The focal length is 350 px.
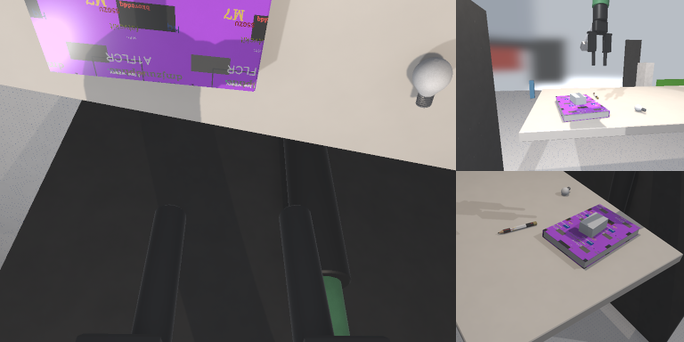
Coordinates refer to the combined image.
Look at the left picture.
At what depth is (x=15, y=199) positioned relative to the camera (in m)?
2.073

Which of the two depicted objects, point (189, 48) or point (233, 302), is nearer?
point (189, 48)

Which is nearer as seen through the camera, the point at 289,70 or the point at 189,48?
the point at 189,48

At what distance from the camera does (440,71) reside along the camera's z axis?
0.818 ft

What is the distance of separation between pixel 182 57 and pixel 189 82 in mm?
22

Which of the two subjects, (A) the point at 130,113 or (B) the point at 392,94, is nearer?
(B) the point at 392,94

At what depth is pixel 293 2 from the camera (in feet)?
0.782

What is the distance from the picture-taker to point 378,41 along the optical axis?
0.257 meters

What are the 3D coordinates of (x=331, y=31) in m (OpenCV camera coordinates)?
(0.076, -0.102, 0.253)

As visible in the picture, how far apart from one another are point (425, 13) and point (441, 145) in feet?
0.487

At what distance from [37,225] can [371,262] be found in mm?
615

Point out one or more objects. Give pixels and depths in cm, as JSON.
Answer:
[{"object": "bulb", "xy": [431, 79], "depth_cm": 25.2}]

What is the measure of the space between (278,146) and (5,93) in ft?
4.096

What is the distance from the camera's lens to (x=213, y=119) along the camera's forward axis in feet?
1.066

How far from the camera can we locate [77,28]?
0.234 metres

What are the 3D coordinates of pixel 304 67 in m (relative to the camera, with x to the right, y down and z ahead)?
(0.061, -0.083, 0.277)

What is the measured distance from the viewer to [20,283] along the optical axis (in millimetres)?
524

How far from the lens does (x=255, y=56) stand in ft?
0.804
